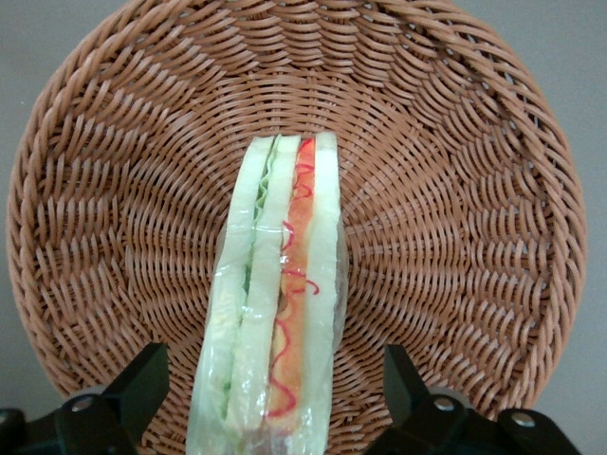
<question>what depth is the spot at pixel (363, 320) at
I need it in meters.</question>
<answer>0.232m</answer>
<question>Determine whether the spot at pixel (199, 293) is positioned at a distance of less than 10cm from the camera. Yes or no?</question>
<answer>no</answer>
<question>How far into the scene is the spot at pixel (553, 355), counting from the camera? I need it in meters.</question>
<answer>0.183m</answer>
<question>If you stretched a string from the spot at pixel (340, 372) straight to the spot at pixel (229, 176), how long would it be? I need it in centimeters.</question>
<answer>14.3cm</answer>
